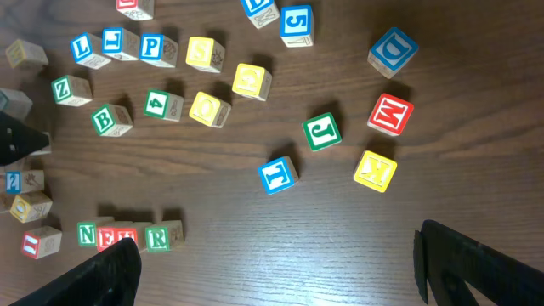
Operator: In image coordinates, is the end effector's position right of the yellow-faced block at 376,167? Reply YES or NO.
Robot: NO
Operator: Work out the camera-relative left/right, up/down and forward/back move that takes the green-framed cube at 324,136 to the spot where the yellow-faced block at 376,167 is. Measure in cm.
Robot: 4.5 centimetres right / 2.8 centimetres down / 1.3 centimetres back
